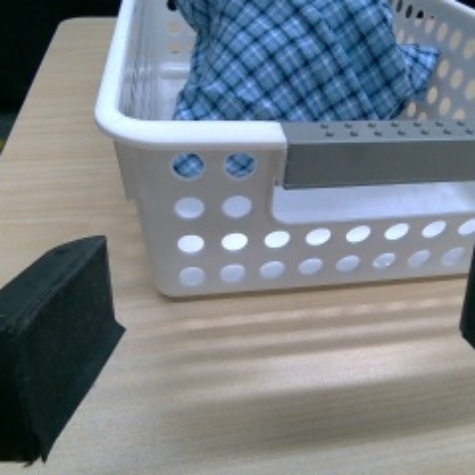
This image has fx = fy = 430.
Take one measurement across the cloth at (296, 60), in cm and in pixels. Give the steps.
Actual size ≈ 12.9 cm
Endpoints: (192, 60), (436, 60)
Size in the image = 436 - 192 = 244 px
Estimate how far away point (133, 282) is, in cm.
16.7
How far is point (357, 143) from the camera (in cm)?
10.4
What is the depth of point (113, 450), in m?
0.120
